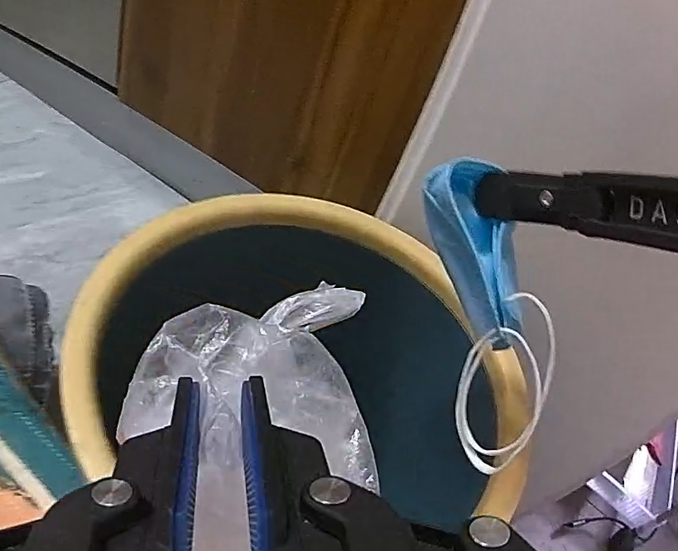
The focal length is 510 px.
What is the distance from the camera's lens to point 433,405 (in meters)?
0.35

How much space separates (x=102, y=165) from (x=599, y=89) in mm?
666

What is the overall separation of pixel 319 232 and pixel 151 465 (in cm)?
27.2

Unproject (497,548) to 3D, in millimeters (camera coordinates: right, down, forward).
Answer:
(26, 40, 66)

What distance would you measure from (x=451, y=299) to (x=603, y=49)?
189 mm

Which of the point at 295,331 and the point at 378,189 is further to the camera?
the point at 378,189

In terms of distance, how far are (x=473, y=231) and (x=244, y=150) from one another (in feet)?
1.45

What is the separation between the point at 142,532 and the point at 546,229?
0.33 metres

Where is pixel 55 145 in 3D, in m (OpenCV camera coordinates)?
(-0.432, -0.208, 0.686)

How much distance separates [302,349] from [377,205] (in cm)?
39.4

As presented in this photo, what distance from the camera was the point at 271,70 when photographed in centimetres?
50.3

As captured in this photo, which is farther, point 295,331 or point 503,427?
point 503,427

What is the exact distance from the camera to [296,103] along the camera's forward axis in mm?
512

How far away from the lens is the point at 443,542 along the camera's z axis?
0.07 meters

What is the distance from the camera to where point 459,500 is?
0.28 metres

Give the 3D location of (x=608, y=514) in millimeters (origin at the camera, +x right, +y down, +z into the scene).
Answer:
(379, 306, 560)

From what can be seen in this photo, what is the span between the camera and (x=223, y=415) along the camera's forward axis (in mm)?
132

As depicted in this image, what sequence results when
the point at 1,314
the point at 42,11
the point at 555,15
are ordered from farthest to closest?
the point at 42,11 > the point at 1,314 > the point at 555,15

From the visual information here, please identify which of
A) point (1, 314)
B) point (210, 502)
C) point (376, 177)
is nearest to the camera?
point (210, 502)

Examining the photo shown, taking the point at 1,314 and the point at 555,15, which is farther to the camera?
the point at 1,314

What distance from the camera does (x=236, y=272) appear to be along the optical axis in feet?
1.11

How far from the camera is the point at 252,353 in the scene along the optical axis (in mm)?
143

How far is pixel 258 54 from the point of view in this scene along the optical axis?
0.50 metres
